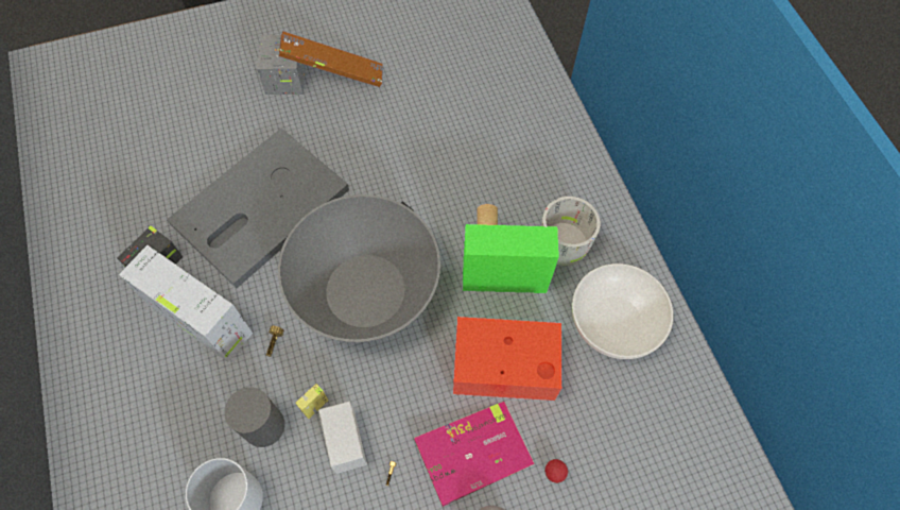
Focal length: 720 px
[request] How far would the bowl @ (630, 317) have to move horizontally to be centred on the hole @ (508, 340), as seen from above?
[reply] 162 millimetres
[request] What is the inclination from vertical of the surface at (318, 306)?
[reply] 34°
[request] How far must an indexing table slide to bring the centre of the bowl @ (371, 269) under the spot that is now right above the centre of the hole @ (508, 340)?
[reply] 210 millimetres
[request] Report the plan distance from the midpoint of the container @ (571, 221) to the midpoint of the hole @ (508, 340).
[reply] 190 millimetres
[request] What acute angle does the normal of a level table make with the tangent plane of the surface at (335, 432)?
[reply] 90°
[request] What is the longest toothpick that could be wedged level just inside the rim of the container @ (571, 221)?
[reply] 69 millimetres
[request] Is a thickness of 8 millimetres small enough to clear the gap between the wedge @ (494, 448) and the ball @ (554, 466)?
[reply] yep
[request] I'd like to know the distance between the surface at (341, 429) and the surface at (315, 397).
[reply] 53 millimetres
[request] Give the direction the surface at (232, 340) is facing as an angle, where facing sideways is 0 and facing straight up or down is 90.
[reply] 0°
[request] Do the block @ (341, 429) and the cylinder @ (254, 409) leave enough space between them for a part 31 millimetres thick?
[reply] yep
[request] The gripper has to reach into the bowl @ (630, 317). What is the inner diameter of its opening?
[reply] 127 millimetres
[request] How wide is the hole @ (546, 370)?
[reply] 23 millimetres
